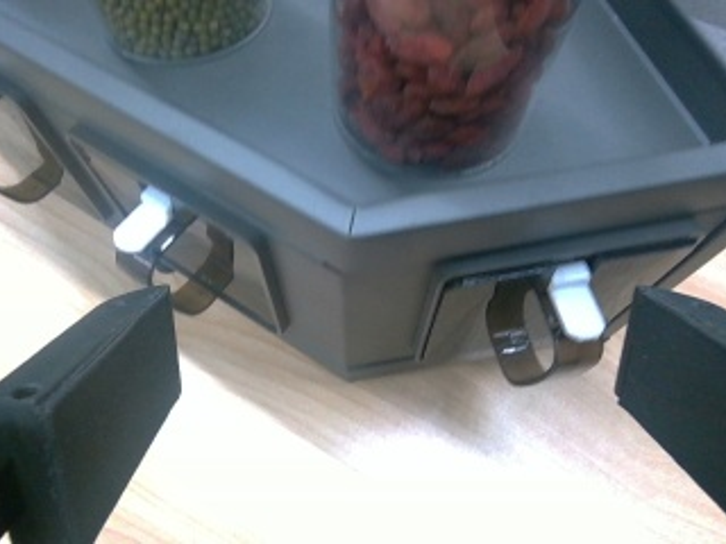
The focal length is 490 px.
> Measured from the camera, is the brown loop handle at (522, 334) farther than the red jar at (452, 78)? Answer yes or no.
Yes.
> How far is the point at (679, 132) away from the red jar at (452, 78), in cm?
They're about 8.8 centimetres apart.
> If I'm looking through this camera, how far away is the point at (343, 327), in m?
Depth: 0.170 metres.
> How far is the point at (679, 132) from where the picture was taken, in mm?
161 millimetres, roughly.
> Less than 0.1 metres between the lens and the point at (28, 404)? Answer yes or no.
Yes.
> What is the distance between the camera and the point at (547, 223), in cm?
I'd estimate 13.2 centimetres.
